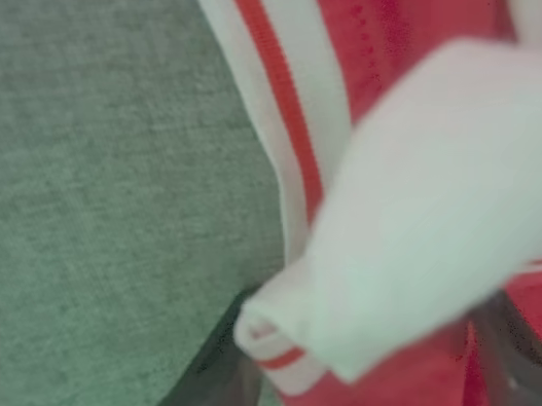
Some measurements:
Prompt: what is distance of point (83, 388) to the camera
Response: About 10.7 cm from the camera.

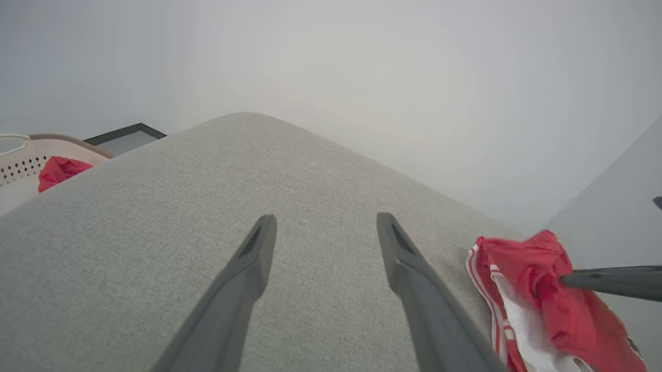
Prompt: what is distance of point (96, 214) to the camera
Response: About 22.6 cm from the camera.

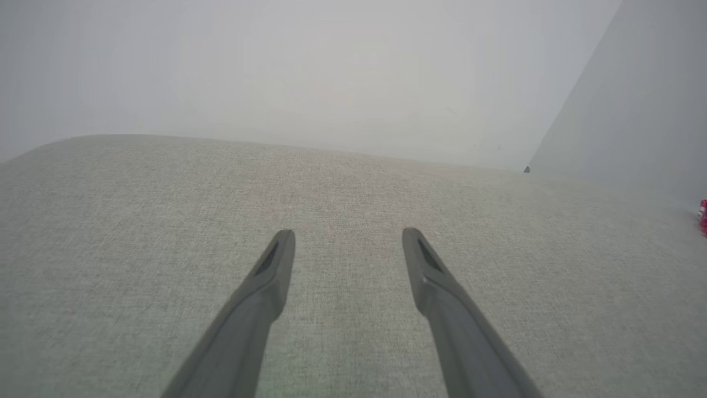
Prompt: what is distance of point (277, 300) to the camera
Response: About 8.2 cm from the camera.

